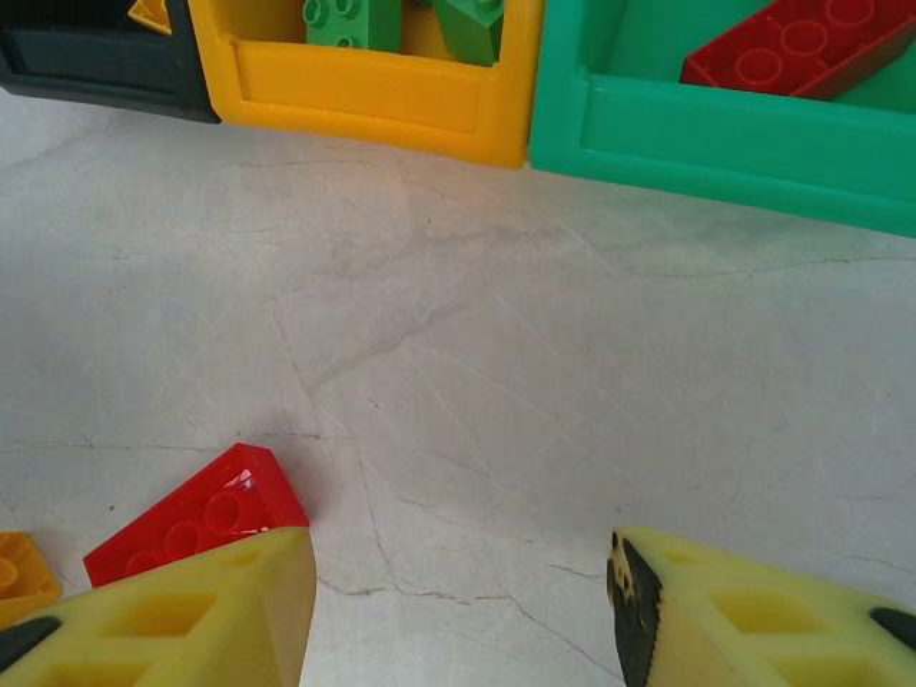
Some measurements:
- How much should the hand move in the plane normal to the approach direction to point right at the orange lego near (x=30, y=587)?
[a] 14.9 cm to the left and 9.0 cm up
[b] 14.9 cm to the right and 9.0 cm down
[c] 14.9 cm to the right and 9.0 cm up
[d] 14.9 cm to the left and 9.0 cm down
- d
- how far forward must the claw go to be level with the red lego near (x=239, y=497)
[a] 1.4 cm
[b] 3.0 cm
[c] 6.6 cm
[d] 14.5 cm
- c
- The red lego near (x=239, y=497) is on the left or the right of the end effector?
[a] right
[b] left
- b
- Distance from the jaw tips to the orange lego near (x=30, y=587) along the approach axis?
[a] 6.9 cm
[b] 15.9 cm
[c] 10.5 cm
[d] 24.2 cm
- a
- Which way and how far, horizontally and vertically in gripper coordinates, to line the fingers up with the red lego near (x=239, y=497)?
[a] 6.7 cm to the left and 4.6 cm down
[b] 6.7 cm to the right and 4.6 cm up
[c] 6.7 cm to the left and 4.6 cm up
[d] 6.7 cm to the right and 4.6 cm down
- a
